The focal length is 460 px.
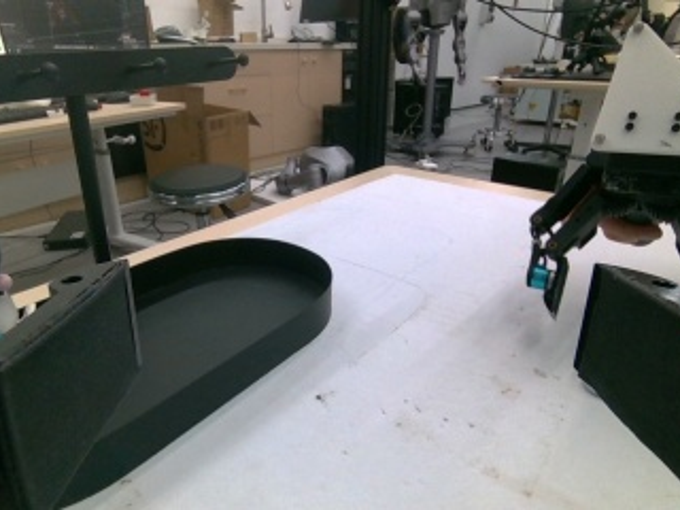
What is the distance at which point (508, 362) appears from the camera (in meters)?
0.321

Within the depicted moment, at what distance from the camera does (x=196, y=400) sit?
0.252 metres

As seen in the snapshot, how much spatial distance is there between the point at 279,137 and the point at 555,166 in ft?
6.319

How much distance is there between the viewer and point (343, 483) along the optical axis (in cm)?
22.9

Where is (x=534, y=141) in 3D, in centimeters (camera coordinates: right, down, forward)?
(161.7, -95.2, 395.4)

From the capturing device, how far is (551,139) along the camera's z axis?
3.986 metres

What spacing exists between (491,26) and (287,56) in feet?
8.242

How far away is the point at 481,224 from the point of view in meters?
0.563

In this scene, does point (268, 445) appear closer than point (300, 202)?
Yes

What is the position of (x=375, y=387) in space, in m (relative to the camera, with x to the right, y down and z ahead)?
(0.022, 0.084, 0.293)

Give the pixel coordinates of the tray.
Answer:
[285, 319]

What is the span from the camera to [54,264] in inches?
73.43

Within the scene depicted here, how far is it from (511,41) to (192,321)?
5115mm

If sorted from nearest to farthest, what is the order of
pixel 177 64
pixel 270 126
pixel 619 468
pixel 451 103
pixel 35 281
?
pixel 619 468, pixel 177 64, pixel 35 281, pixel 270 126, pixel 451 103

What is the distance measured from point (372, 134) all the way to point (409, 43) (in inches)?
93.21

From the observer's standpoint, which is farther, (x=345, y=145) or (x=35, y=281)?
(x=345, y=145)

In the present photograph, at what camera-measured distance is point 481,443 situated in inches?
10.03

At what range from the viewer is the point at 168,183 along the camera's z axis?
1.391 metres
